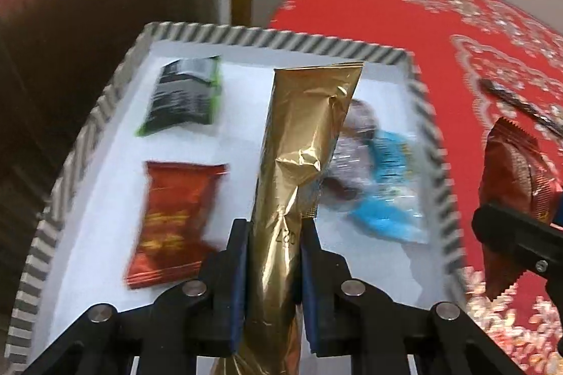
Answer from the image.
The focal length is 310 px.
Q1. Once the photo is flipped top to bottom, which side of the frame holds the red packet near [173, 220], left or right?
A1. Left

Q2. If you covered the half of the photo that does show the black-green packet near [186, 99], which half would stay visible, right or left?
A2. Right

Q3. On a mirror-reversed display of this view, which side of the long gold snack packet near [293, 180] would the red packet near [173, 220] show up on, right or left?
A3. Right

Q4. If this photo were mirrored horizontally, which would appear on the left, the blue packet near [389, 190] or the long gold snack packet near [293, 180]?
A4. The blue packet

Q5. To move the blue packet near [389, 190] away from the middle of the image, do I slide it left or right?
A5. Right

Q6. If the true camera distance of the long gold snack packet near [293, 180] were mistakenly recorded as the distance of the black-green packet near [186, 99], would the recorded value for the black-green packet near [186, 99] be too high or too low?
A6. Too low

